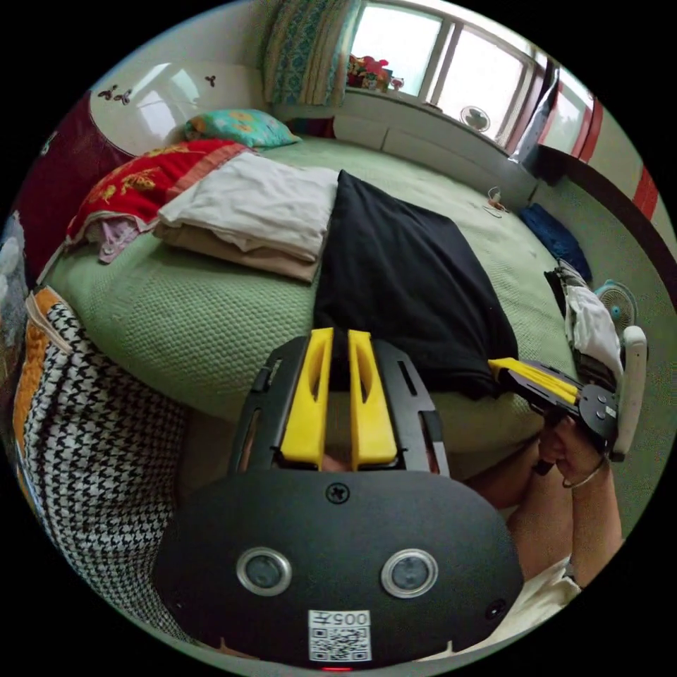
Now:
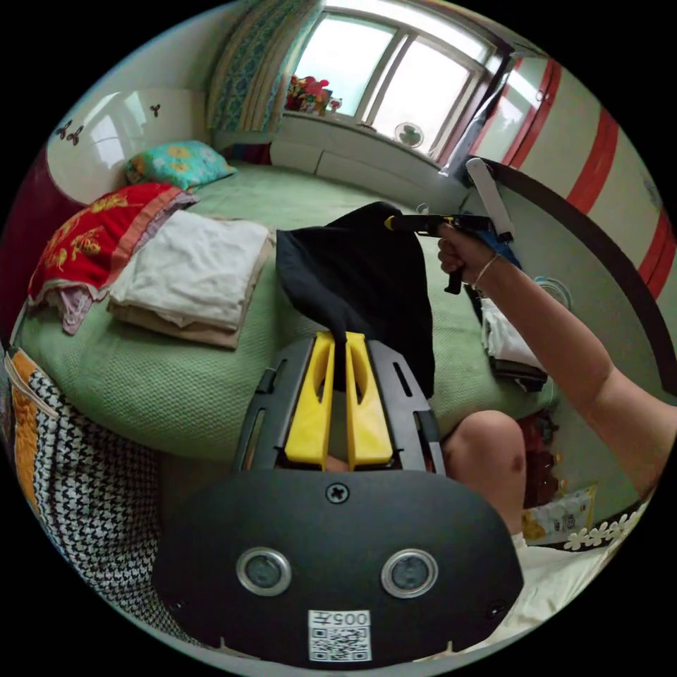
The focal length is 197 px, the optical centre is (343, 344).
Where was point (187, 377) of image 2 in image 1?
[243, 308]
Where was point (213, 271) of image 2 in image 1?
[289, 199]
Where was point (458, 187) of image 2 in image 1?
[527, 177]
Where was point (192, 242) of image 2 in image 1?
[263, 175]
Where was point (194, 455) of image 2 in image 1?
[232, 416]
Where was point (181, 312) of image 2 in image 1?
[247, 233]
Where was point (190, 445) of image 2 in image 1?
[229, 400]
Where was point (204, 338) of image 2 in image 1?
[272, 266]
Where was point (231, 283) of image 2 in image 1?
[312, 211]
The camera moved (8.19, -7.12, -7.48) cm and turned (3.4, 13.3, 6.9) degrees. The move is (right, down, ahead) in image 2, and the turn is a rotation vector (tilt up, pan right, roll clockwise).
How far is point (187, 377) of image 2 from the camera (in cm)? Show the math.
In image 1: (243, 308)
Lens distortion: too large to triangulate
Estimated depth ≈ 27.6 cm
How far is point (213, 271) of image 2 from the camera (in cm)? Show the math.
In image 1: (289, 199)
Lens distortion: too large to triangulate
Estimated depth ≈ 34.4 cm
